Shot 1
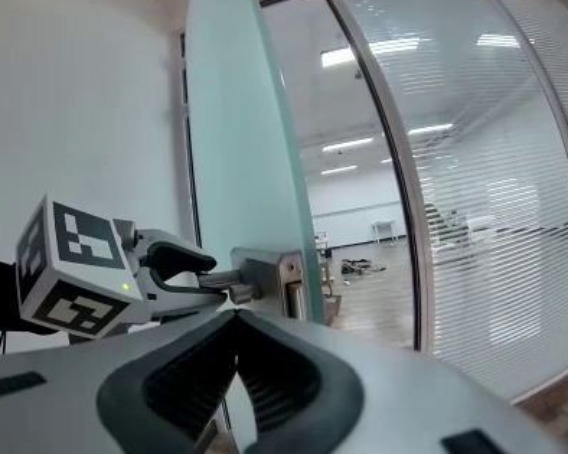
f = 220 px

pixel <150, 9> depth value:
0.72 m
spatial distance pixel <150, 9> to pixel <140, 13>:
0.15 m
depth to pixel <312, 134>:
4.88 m
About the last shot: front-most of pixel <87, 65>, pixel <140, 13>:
Pixel <87, 65>
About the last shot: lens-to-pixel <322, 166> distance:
5.68 m
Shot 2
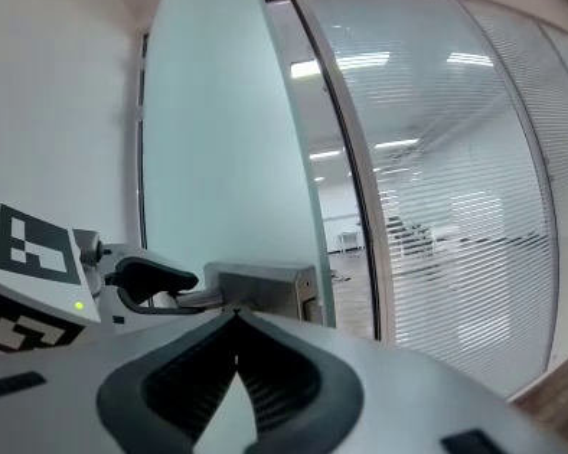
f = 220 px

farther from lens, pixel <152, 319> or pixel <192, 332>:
Pixel <152, 319>
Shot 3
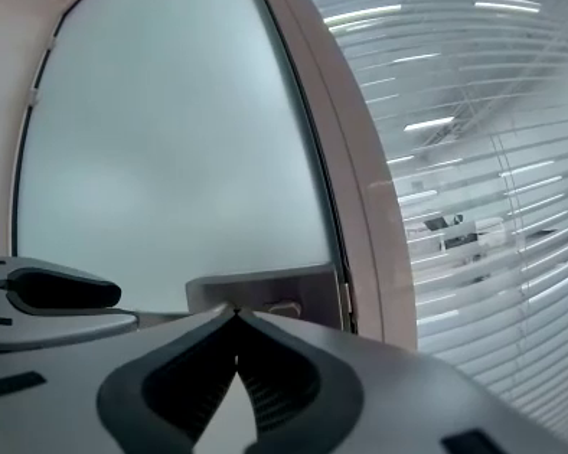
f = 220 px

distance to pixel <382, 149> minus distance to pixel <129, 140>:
-0.10 m
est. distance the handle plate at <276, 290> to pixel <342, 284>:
0.06 m
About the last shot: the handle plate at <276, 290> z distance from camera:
0.22 m
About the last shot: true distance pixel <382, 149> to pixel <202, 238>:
0.22 m
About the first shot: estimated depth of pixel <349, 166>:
5.58 m
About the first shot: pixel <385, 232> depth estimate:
5.48 m
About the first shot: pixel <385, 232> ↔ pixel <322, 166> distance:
2.34 m
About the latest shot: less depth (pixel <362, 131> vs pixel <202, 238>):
Pixel <362, 131>
